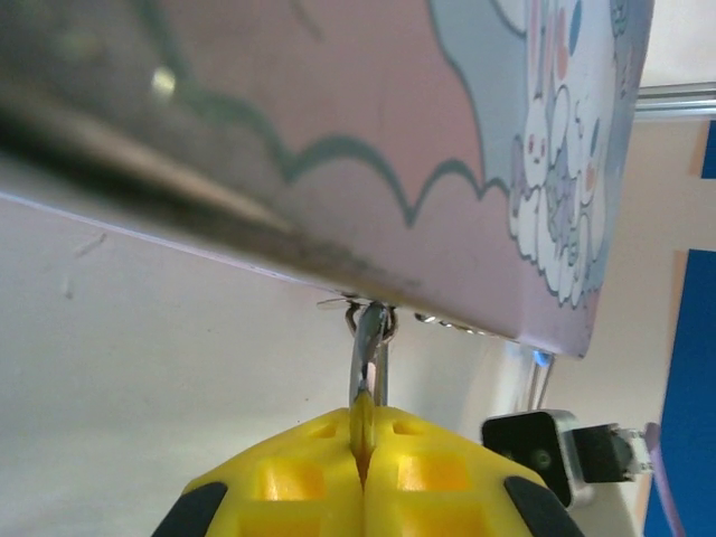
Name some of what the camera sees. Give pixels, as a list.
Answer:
- shackle [369,356]

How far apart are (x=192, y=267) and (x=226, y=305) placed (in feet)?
0.048

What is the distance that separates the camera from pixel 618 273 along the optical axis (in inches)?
25.17

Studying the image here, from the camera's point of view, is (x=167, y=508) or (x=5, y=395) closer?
(x=5, y=395)

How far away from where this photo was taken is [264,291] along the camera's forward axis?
0.399 feet

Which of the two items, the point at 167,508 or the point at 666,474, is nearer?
the point at 167,508

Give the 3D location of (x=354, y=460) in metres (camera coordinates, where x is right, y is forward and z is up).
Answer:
(-0.001, 0.069, -0.030)

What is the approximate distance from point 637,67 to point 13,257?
0.162 metres

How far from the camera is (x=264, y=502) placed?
5.8cm

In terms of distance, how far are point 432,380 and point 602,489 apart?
0.288ft

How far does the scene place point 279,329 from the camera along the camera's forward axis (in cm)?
12.9

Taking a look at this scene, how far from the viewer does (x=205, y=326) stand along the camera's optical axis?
0.351 feet

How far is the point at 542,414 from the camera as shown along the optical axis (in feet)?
0.663

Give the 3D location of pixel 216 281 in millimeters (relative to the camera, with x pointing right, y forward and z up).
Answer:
(-35, 108, -3)

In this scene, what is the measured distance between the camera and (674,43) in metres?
0.603

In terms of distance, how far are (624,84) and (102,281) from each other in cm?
13.5

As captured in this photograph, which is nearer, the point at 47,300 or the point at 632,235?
the point at 47,300

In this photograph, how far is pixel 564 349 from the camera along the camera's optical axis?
0.101m
